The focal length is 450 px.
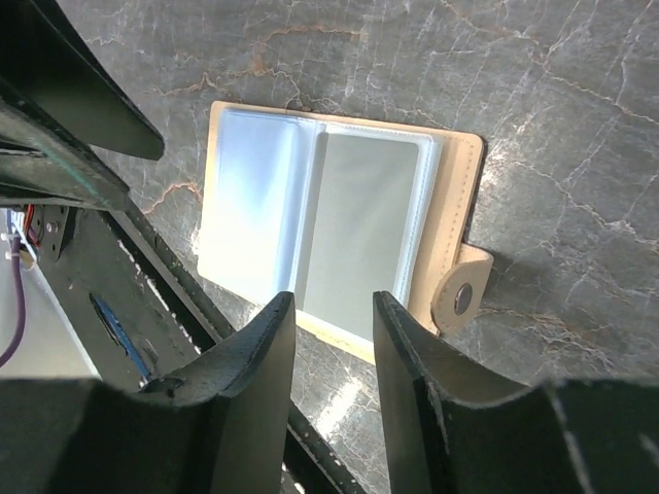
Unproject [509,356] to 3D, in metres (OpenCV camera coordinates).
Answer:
(0.067, 0.041, 0.163)

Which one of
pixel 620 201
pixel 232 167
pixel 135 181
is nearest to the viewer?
pixel 620 201

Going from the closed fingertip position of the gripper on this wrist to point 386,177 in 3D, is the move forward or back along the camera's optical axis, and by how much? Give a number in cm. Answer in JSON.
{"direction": "forward", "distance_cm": 3.4}

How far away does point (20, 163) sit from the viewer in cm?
17.5

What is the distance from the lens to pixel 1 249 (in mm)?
520

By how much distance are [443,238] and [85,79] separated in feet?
0.562

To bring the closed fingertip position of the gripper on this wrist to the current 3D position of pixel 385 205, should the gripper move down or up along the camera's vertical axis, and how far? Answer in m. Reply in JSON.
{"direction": "up", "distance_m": 0.035}

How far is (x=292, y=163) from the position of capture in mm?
212

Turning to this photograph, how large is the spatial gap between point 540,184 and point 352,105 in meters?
0.090

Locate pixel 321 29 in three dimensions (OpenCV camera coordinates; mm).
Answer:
(-3, -103, 209)

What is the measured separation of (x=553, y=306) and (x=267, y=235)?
13.5cm

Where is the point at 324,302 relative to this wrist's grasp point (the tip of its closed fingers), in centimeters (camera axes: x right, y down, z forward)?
(-0.4, 0.8, 5.8)

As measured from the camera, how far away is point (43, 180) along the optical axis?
0.181 meters

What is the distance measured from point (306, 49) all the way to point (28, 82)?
0.127 meters

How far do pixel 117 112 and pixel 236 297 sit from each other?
0.115m

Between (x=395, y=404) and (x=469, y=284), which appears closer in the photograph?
(x=395, y=404)

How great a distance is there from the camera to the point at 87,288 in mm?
374

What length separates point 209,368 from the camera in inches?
3.23

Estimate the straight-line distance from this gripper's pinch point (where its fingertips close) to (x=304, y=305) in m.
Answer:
0.069

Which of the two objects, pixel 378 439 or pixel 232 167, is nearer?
pixel 378 439

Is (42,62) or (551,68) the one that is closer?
(551,68)

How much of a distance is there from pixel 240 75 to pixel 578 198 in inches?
7.23

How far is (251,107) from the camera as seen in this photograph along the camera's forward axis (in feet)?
0.795

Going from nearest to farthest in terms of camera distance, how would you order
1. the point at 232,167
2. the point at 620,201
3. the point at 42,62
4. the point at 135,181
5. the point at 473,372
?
the point at 473,372
the point at 620,201
the point at 42,62
the point at 232,167
the point at 135,181

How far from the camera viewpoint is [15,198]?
0.593 feet

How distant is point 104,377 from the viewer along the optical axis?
36.6 cm

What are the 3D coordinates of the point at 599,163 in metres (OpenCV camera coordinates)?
(0.088, -0.027, 0.141)
